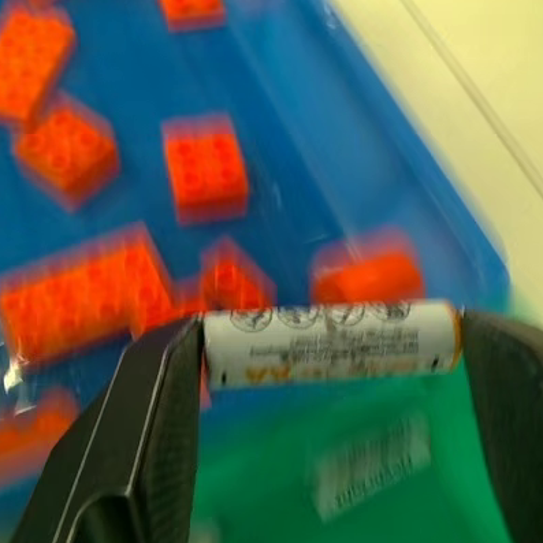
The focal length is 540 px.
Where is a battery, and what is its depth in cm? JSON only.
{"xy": [367, 341], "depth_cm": 9.9}
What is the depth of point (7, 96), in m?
0.246
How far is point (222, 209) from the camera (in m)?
0.228
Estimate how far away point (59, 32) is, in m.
0.267
